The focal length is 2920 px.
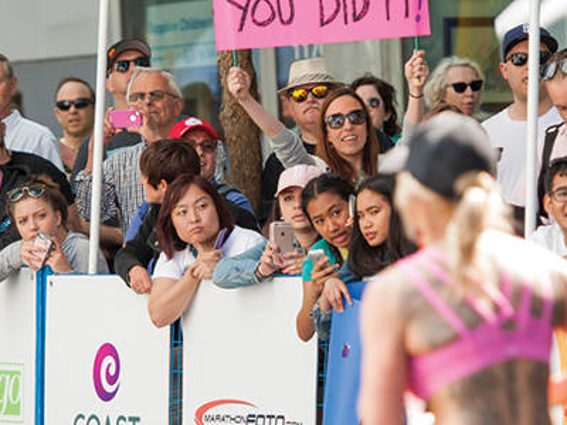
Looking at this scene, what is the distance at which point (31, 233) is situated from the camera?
13959 mm

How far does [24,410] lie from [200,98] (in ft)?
51.5

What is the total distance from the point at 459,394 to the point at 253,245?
6.46 m

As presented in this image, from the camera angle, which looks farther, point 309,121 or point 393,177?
point 309,121

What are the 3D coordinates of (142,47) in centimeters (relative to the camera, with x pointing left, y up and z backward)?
(86, 101, -1785)

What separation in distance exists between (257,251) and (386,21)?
1225mm

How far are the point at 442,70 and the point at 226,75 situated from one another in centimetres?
153

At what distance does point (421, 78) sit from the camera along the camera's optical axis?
44.2 ft

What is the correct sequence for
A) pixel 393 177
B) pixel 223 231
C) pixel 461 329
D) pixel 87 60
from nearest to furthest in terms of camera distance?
pixel 461 329 < pixel 393 177 < pixel 223 231 < pixel 87 60

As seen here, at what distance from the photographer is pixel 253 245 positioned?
12779 millimetres

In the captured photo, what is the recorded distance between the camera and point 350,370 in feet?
38.4

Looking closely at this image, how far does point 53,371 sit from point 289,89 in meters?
2.53

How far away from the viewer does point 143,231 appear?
45.2ft

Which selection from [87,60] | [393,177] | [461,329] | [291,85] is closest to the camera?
[461,329]

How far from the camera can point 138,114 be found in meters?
16.1

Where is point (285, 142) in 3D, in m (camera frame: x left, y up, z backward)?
(-0.01, 0.36, -15.07)

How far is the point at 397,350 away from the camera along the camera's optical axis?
6.38 metres

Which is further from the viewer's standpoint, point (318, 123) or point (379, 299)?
point (318, 123)

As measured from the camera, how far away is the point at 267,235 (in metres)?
15.0

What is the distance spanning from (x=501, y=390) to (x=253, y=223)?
7330mm

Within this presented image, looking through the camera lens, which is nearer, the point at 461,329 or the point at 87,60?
the point at 461,329

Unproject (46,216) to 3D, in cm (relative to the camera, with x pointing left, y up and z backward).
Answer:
(114, -2, -1401)

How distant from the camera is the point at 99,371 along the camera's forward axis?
552 inches
